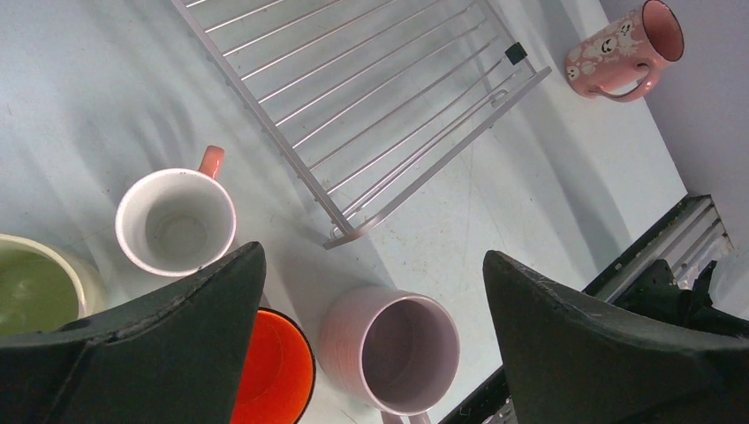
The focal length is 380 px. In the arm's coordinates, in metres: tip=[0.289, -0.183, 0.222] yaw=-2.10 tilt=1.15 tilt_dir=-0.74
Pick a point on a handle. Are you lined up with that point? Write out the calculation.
Handle: pixel (211, 161)
Spot straight below the gripper: (275, 281)
Offset right in the picture ≈ -0.062 m
Offset up in the picture ≈ 0.081 m
Picture right, in the arm's axes = (cos(yaw), sin(yaw)) = (cos(-2.10), sin(-2.10)) = (-0.505, -0.863)
Picture up, in the arm's axes = (-sin(yaw), cos(yaw)) = (0.863, -0.505)
Move = offset right * picture right + offset up * picture up = -0.062 * (-0.505, -0.863) + 0.081 * (0.863, -0.505) = (0.101, 0.013) m
Target = tip + move = (0.289, -0.183) + (0.101, 0.013) = (0.390, -0.170) m
Distance to move = sqrt(0.101^2 + 0.013^2) = 0.102 m
Lined up (within 0.02 m)? 0.102 >= 0.02, so no
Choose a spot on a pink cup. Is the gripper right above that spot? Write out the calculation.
Pink cup: pixel (389, 353)
Spot straight below the gripper: (275, 281)
Offset right in the picture ≈ 0.110 m
Offset up in the picture ≈ -0.068 m
Picture right, in the arm's axes = (cos(yaw), sin(yaw)) = (cos(-2.10), sin(-2.10)) = (-0.505, -0.863)
Picture up, in the arm's axes = (-sin(yaw), cos(yaw)) = (0.863, -0.505)
Move = offset right * picture right + offset up * picture up = 0.110 * (-0.505, -0.863) + (-0.068) * (0.863, -0.505) = (-0.114, -0.061) m
Target = tip + move = (0.289, -0.183) + (-0.114, -0.061) = (0.175, -0.244) m
Distance to move = sqrt((-0.114)^2 + (-0.061)^2) = 0.129 m
Lined up (within 0.02 m)? 0.129 >= 0.02, so no
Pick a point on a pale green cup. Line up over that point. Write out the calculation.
Pale green cup: pixel (50, 283)
Spot straight below the gripper: (275, 281)
Offset right in the picture ≈ -0.161 m
Offset up in the picture ≈ -0.004 m
Picture right, in the arm's axes = (cos(yaw), sin(yaw)) = (cos(-2.10), sin(-2.10)) = (-0.505, -0.863)
Picture up, in the arm's axes = (-sin(yaw), cos(yaw)) = (0.863, -0.505)
Move = offset right * picture right + offset up * picture up = -0.161 * (-0.505, -0.863) + (-0.004) * (0.863, -0.505) = (0.078, 0.141) m
Target = tip + move = (0.289, -0.183) + (0.078, 0.141) = (0.367, -0.042) m
Distance to move = sqrt(0.078^2 + 0.141^2) = 0.161 m
Lined up already (within 0.02 m)? 0.161 >= 0.02, so no
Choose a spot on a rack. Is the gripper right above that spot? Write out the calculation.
Rack: pixel (373, 81)
Spot straight below the gripper: (275, 281)
Offset right in the picture ≈ 0.094 m
Offset up in the picture ≈ 0.220 m
Picture right, in the arm's axes = (cos(yaw), sin(yaw)) = (cos(-2.10), sin(-2.10)) = (-0.505, -0.863)
Picture up, in the arm's axes = (-sin(yaw), cos(yaw)) = (0.863, -0.505)
Move = offset right * picture right + offset up * picture up = 0.094 * (-0.505, -0.863) + 0.220 * (0.863, -0.505) = (0.142, -0.192) m
Target = tip + move = (0.289, -0.183) + (0.142, -0.192) = (0.431, -0.375) m
Distance to move = sqrt(0.142^2 + (-0.192)^2) = 0.239 m
Lined up (within 0.02 m)? 0.239 >= 0.02, so no
